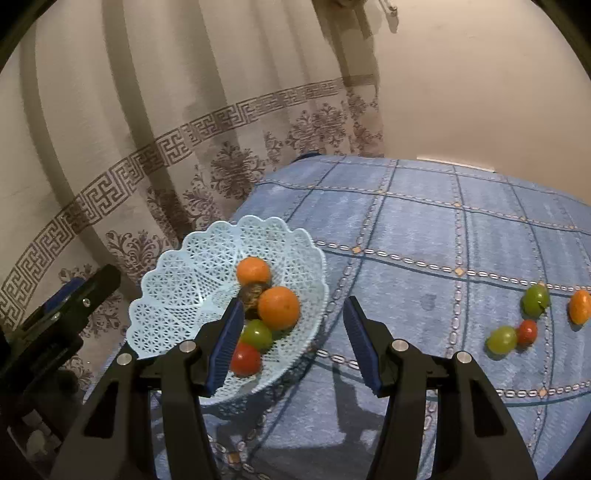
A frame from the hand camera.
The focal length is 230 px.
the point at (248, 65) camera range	14.2 inches
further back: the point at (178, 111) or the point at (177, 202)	the point at (177, 202)
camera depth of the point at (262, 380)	5.3 inches
